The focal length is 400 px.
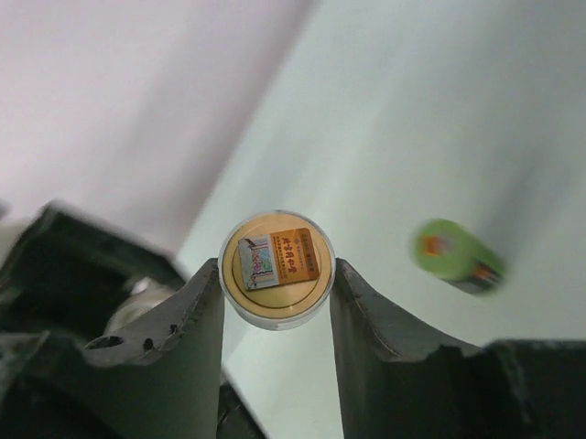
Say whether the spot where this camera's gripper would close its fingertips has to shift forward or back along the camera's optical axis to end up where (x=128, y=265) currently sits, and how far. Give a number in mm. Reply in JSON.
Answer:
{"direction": "forward", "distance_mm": 114}

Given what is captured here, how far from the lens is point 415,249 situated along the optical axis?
0.355 metres

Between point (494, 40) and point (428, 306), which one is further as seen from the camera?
point (494, 40)

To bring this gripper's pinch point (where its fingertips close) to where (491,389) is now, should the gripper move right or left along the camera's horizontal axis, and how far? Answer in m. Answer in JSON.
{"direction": "right", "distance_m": 0.024}

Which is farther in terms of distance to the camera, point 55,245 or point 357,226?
point 357,226

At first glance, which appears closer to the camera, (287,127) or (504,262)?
(504,262)

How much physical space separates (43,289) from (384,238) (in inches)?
14.88

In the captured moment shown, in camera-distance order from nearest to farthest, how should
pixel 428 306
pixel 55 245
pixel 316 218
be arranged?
pixel 55 245, pixel 428 306, pixel 316 218

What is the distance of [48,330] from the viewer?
25.7 centimetres

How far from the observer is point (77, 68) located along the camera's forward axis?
25.77 inches

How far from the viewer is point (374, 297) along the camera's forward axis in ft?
0.336

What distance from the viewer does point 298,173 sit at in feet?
2.171

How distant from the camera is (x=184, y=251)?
0.828 meters

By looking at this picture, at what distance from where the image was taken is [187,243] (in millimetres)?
831

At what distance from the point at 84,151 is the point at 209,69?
287 mm

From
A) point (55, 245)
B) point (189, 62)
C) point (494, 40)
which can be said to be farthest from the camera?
point (189, 62)

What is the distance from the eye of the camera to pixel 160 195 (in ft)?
2.713

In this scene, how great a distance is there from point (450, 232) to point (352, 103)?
0.351 metres

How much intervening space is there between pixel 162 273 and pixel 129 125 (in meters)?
0.558

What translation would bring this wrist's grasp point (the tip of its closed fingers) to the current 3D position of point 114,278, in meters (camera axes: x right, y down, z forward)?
(-0.129, 0.026, 0.141)

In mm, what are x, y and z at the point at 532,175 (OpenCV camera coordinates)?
(246, -46, 410)

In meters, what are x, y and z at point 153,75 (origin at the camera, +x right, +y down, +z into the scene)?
(-0.262, -0.270, 0.728)

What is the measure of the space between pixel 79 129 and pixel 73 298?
52.7cm

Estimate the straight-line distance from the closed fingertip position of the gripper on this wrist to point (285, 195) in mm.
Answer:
520

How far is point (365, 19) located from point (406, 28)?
10.2cm

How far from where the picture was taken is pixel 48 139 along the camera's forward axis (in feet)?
2.198

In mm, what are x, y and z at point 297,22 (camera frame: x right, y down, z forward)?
(8, -429, 856)
